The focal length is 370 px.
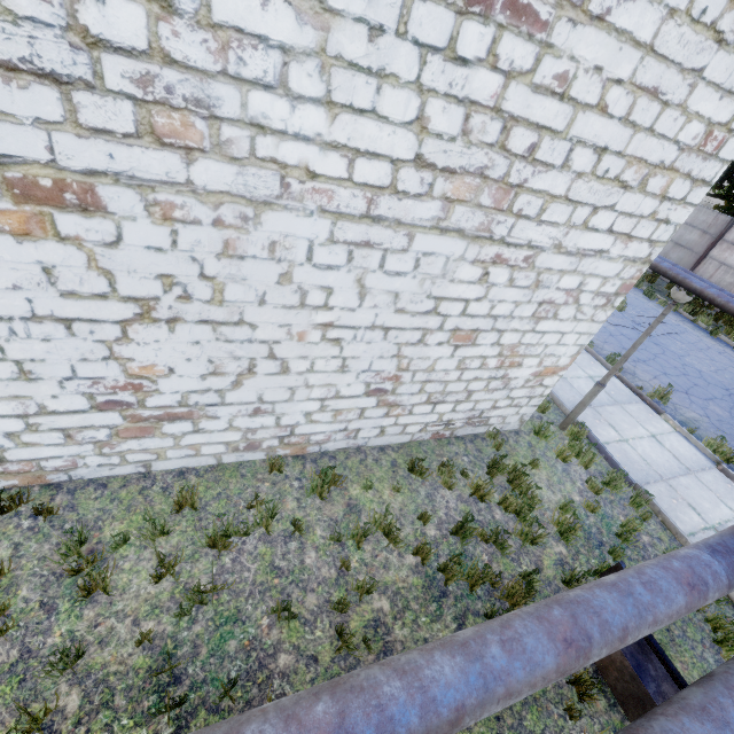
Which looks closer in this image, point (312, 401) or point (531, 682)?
point (531, 682)

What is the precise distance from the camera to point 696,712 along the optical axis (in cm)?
321

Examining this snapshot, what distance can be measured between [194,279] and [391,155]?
6.74 feet

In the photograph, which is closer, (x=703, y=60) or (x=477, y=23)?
(x=477, y=23)

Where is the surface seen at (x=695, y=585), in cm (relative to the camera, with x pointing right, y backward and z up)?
(372, -415, -247)

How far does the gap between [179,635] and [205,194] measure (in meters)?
4.17

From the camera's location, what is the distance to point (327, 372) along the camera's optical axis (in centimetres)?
465

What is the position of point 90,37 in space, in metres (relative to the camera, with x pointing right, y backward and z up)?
(-1.64, -2.17, 1.95)

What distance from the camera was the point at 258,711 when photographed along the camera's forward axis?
102 inches

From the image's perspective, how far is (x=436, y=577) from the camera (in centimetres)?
476

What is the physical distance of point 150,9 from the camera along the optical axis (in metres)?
2.17

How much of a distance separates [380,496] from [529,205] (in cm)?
424

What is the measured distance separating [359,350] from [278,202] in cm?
199

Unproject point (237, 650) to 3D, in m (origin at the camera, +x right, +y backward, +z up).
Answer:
(-1.30, -3.70, -2.86)

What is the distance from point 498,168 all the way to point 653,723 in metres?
5.12

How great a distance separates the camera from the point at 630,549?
5.88 metres

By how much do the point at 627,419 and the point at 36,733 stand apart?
424 inches

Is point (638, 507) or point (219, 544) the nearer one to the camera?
point (219, 544)

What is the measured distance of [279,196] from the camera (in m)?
3.09

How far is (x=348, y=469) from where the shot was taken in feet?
18.6

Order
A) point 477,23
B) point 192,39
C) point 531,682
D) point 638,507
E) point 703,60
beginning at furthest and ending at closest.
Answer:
point 638,507, point 703,60, point 531,682, point 477,23, point 192,39

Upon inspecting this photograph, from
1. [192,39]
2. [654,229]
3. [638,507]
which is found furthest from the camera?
[638,507]

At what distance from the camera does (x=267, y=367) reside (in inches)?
169
